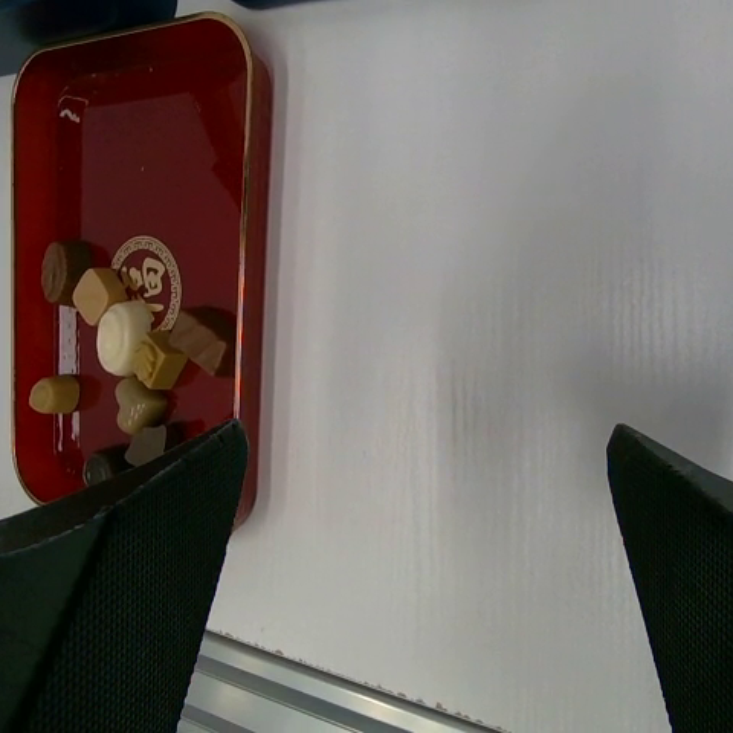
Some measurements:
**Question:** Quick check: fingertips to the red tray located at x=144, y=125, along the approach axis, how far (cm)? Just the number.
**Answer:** 19.8

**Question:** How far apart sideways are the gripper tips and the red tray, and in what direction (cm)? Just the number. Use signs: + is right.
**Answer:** -14.3

